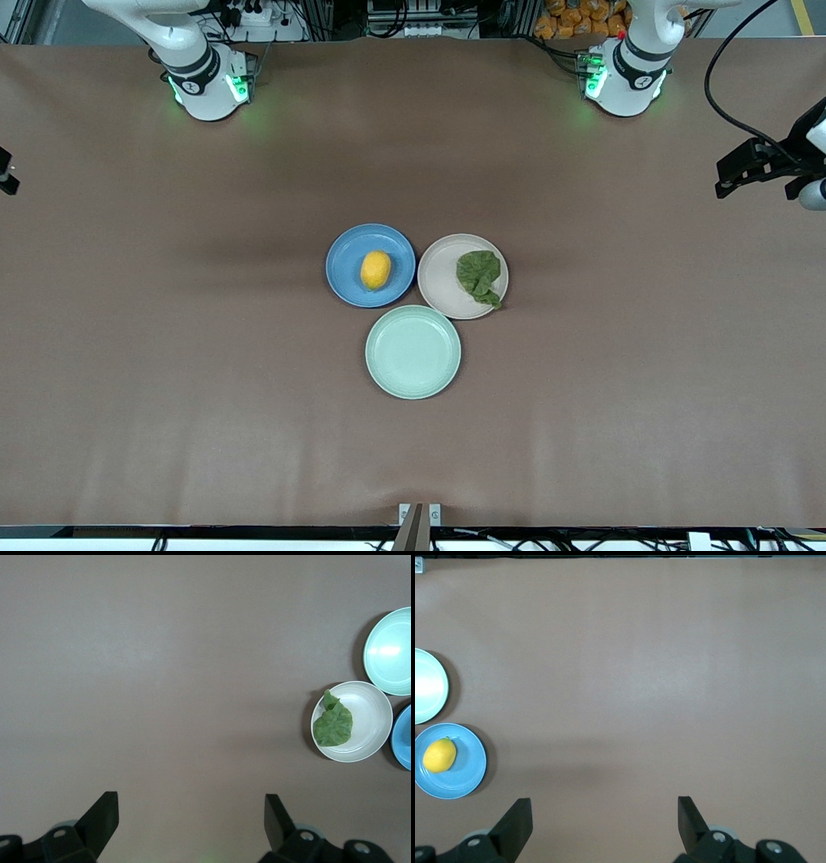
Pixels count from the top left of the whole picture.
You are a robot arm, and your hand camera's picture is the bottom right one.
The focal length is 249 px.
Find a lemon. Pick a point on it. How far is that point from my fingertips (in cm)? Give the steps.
Where the fingertips would meet: pixel (605, 800), depth ≈ 16.4 cm
Lemon: pixel (439, 755), depth ≈ 60.3 cm
Forward = object depth − fingertip depth = 60.3 − 16.4 = 43.9 cm
Right of the fingertips ≈ -43.7 cm
Down from the fingertips ≈ 5.0 cm
Straight-line distance = √(forward² + right² + down²) = √(43.9² + (-43.7)² + 5.0²) = 62.1 cm
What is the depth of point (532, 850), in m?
0.67
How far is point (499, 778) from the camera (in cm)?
66.5
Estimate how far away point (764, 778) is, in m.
0.65
